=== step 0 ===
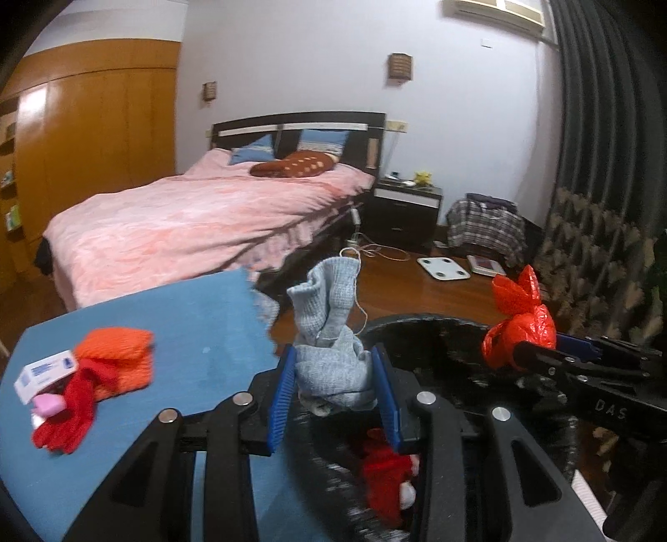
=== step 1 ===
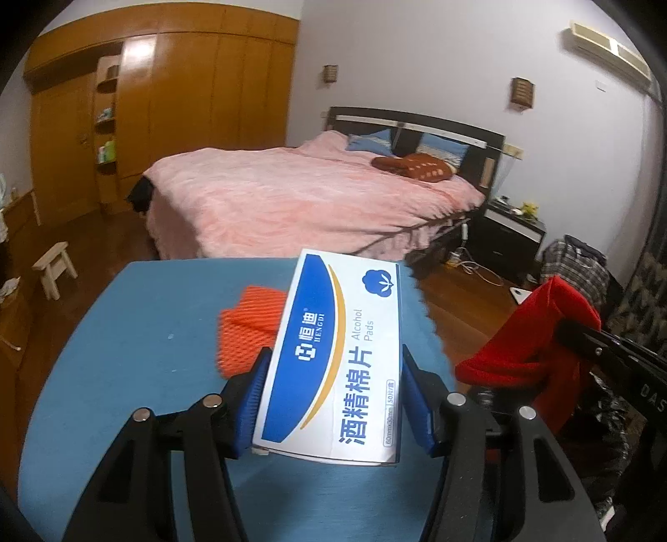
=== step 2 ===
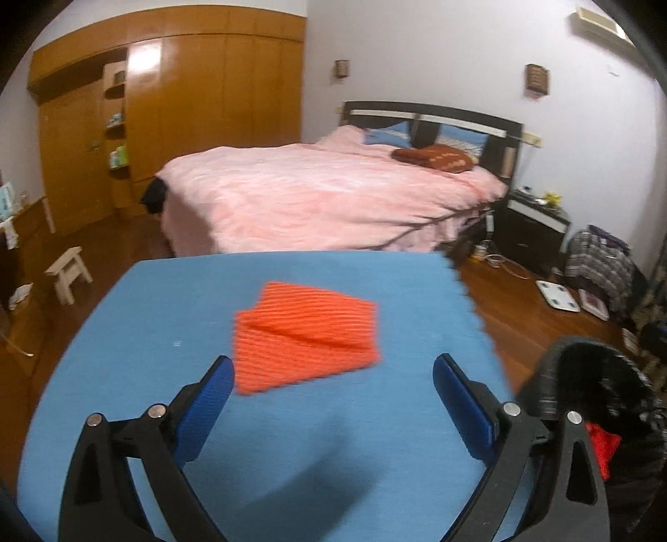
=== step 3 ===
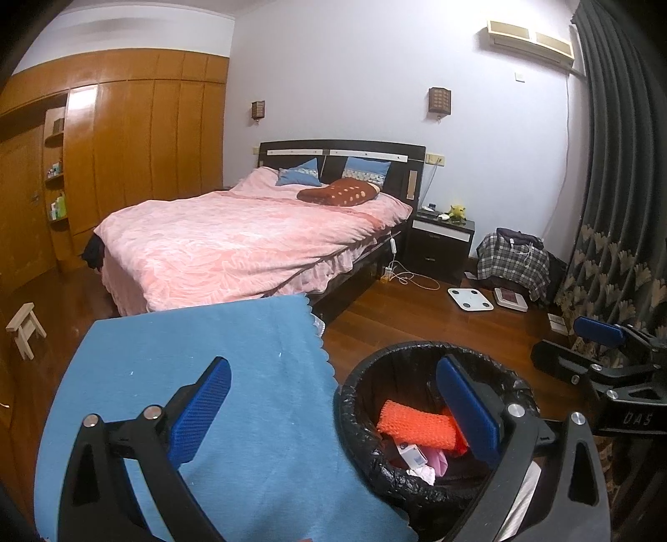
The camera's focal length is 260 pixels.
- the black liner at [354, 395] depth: 35.2cm
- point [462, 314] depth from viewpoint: 148.9cm
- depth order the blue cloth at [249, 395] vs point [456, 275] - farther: Point [456, 275]
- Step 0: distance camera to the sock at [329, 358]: 11.3cm
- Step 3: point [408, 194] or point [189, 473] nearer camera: Point [189, 473]
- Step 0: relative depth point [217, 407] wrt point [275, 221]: -88.4cm
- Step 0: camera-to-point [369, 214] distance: 180.1cm
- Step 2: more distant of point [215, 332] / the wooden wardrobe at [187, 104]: The wooden wardrobe at [187, 104]
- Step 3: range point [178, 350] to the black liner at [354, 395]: 34.9cm
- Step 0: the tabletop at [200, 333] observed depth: 32.4cm
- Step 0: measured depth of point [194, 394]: 24.0cm
